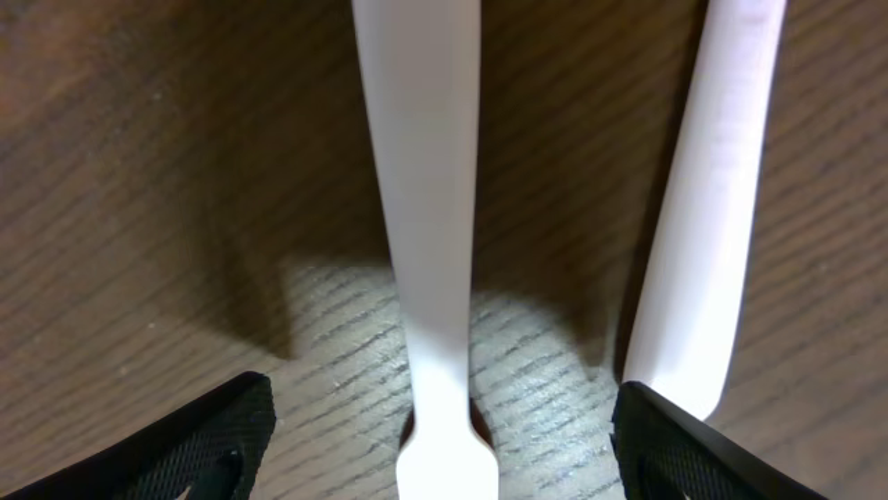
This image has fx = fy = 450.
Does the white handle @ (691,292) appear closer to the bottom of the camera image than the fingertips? No
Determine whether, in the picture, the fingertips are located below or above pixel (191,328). Below
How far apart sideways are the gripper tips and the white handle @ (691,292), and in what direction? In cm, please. right by 5.4
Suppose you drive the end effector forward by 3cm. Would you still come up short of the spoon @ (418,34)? No
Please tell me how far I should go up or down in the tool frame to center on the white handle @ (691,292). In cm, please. up by 2.2
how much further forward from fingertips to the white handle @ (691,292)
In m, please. 0.013
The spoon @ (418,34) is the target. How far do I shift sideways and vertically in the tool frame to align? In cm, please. left by 0.4, up by 7.3
